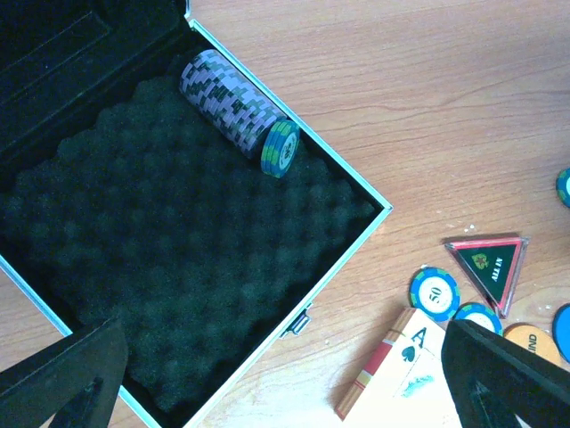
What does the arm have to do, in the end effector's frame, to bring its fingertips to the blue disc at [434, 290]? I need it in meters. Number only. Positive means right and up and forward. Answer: [0.115, -0.091, 0.145]
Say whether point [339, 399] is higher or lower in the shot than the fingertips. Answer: lower
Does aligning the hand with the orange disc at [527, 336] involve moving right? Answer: yes
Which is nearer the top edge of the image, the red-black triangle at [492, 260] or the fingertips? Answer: the red-black triangle at [492, 260]
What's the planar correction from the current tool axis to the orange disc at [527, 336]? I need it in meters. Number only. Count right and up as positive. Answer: [0.186, -0.123]
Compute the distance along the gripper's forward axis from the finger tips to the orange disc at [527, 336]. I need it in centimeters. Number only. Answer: 12.9
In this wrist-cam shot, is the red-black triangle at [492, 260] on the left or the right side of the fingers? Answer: right
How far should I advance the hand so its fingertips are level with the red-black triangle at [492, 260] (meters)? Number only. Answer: 0.163
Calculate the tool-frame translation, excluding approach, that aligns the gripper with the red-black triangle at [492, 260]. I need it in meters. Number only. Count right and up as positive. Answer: [0.165, -0.076]
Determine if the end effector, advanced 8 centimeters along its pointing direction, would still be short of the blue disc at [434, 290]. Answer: yes
